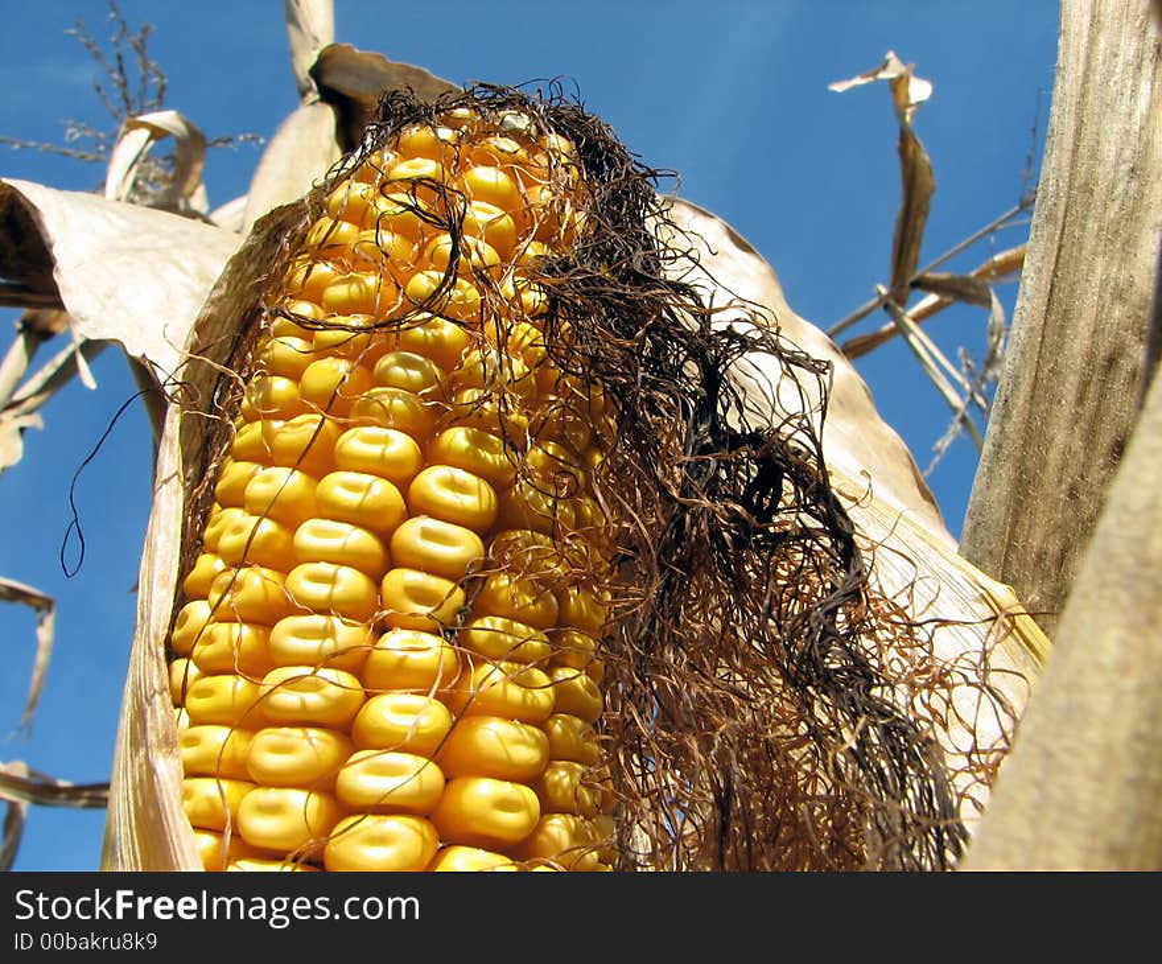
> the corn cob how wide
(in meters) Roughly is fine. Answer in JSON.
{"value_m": 0.05}
